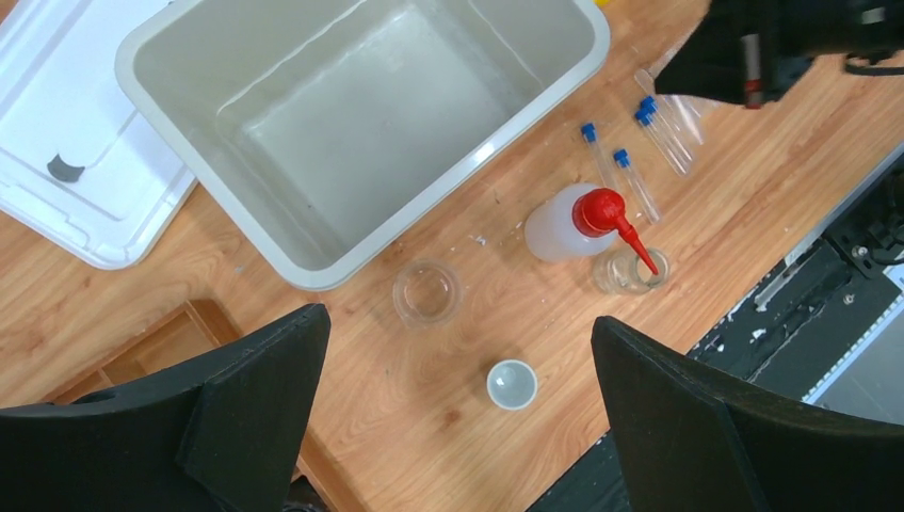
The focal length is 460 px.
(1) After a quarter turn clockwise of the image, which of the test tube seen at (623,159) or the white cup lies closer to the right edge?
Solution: the test tube
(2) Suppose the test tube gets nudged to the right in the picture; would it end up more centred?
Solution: no
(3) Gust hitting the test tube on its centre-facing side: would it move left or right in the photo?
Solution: right
